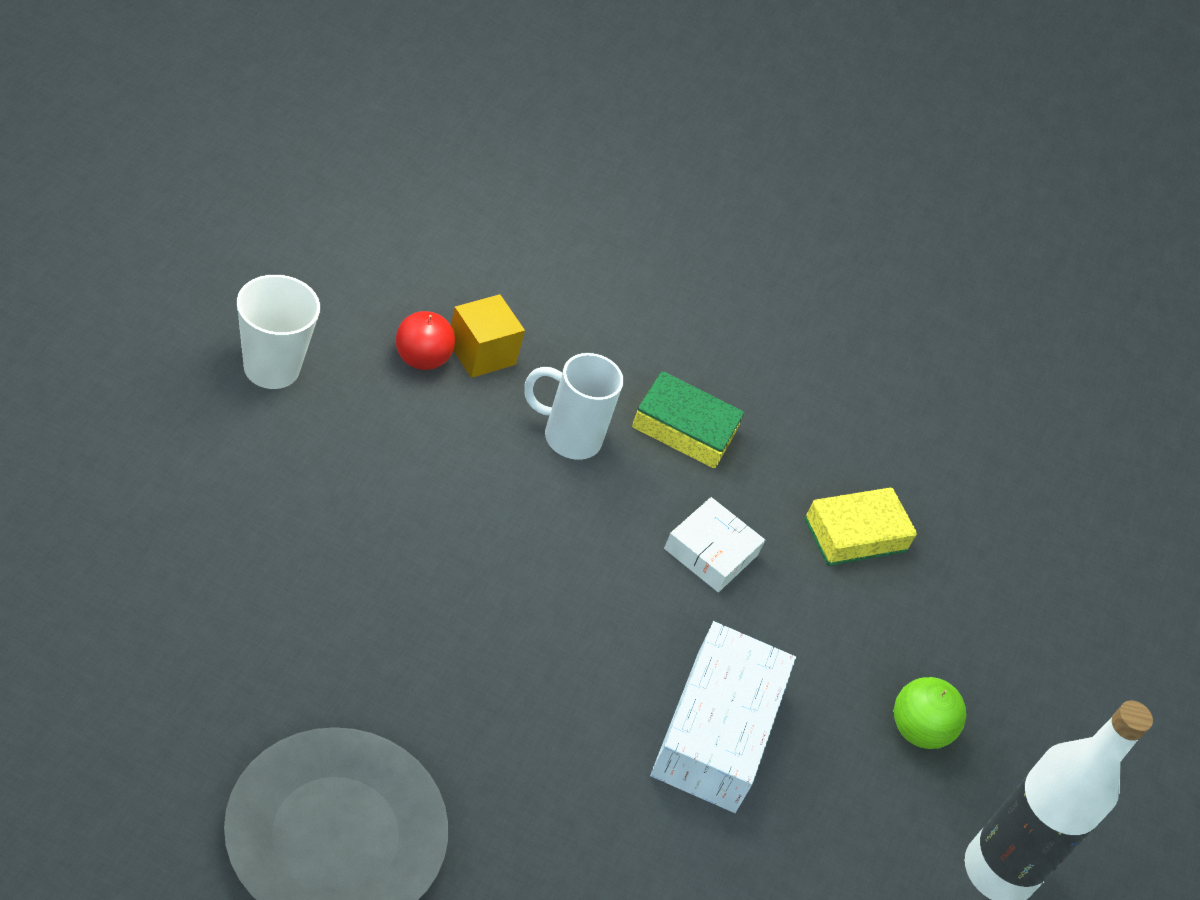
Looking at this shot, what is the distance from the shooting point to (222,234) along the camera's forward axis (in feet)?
6.659

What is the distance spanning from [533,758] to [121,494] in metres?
0.505

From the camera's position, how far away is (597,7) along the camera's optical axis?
2.470m

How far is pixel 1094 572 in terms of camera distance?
199.2 centimetres

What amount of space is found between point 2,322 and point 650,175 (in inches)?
33.28

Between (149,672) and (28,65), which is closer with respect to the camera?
(149,672)

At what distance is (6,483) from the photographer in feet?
5.731

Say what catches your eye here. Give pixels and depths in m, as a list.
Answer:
- plate (336,820): 1.589 m
- cup (275,314): 1.900 m

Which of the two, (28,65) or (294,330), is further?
(28,65)

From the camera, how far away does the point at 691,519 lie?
187.2 cm

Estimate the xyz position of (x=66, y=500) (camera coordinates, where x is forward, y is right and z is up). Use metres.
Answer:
(1.750, -0.542, -0.051)

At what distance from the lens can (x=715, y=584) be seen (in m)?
1.851

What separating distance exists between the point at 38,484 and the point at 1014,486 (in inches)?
43.57

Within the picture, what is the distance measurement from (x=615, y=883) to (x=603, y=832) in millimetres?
52

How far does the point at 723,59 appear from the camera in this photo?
2457mm

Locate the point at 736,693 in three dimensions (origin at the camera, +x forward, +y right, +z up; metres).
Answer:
(1.704, 0.135, -0.241)

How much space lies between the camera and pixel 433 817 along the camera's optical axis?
62.92 inches
